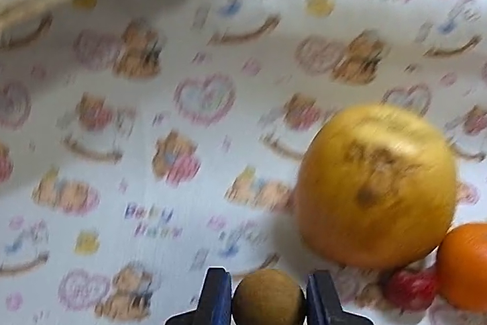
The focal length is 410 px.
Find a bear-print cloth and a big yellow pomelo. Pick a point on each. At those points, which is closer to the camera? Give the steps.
Bear-print cloth: at (21, 212), depth: about 23.8 cm
Big yellow pomelo: at (375, 188), depth: about 17.8 cm
Depths: 17.8 < 23.8
Closer: big yellow pomelo
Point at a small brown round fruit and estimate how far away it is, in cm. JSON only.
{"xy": [267, 300], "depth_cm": 11.2}
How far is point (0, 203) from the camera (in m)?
0.241
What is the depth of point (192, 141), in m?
0.260
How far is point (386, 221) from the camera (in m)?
0.179
